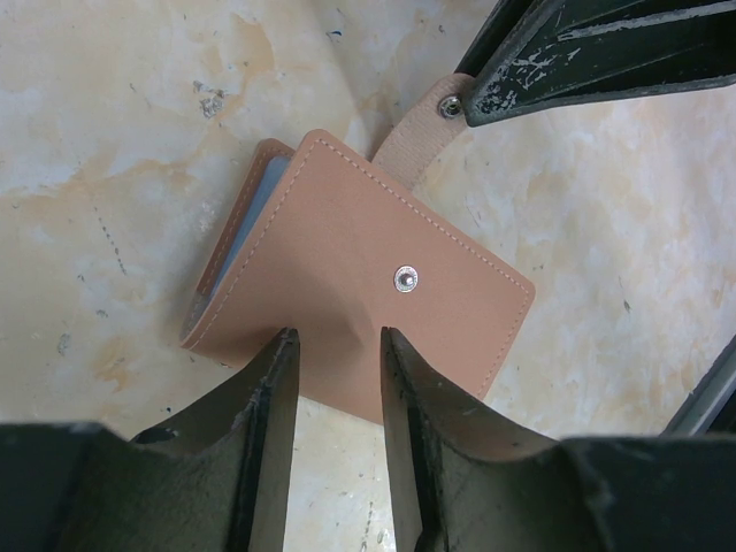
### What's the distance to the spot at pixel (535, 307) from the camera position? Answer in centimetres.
24.5 centimeters

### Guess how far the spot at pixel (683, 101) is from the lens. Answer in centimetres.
32.2 centimeters

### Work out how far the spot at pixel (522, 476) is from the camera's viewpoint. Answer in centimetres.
4.2 centimeters

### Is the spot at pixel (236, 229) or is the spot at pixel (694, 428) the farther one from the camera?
The spot at pixel (694, 428)

